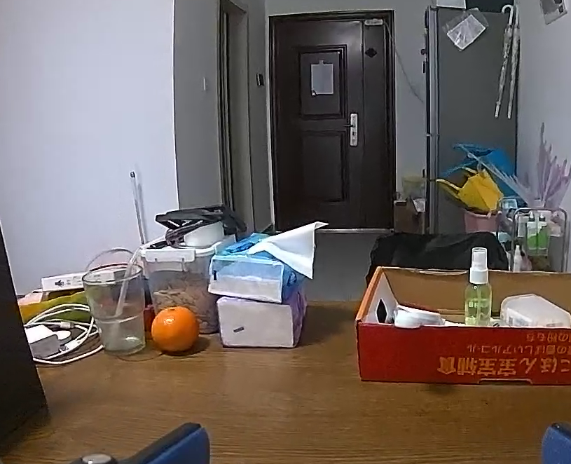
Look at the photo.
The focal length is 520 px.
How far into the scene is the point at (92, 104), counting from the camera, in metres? 2.942 m.
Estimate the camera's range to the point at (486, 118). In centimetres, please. 303.4 cm.
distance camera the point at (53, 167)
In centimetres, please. 305.2 cm.
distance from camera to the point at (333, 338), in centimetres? 68.9 cm.
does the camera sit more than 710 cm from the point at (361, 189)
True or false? False.
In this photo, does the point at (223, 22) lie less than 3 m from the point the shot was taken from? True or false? False.
